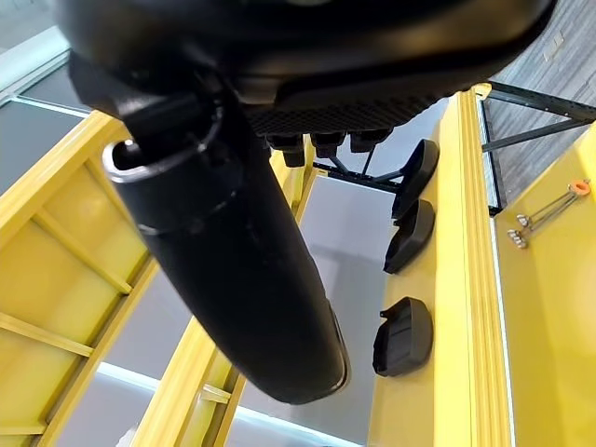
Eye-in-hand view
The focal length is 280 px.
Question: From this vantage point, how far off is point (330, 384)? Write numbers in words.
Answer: ninety-five millimetres

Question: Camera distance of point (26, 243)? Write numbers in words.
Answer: three hundred eighty-five millimetres

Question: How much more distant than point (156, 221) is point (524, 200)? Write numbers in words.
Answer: eight hundred eighty-five millimetres

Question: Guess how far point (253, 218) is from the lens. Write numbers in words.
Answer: sixty-four millimetres

